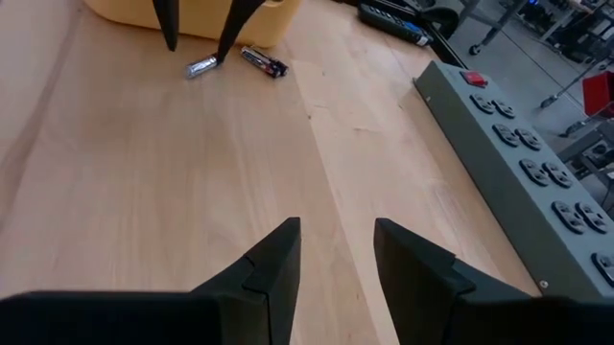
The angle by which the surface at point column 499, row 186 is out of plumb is 2°.
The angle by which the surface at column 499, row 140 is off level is 7°.
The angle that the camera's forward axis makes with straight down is 45°.
